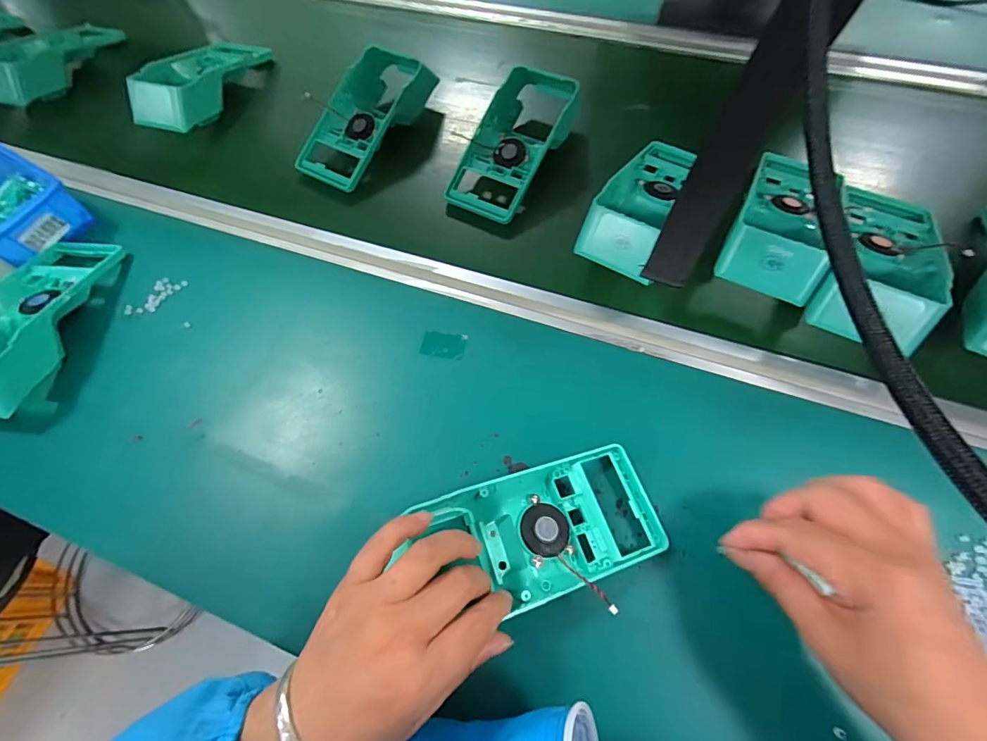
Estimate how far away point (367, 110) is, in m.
0.484
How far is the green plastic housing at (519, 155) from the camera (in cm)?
47.6
